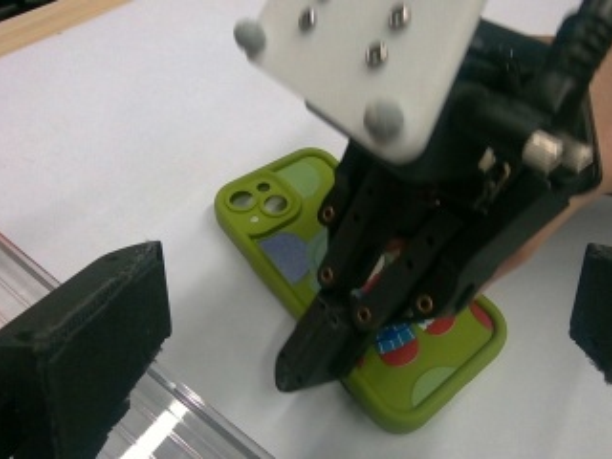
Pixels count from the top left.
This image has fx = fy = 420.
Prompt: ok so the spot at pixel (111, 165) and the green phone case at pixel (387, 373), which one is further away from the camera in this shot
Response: the spot at pixel (111, 165)

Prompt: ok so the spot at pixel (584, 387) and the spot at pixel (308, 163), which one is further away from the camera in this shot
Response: the spot at pixel (308, 163)

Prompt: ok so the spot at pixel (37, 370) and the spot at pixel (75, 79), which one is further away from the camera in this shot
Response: the spot at pixel (75, 79)

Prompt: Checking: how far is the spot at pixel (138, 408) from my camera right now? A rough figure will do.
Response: 17 cm

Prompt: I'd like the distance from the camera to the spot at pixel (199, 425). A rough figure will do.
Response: 17 cm

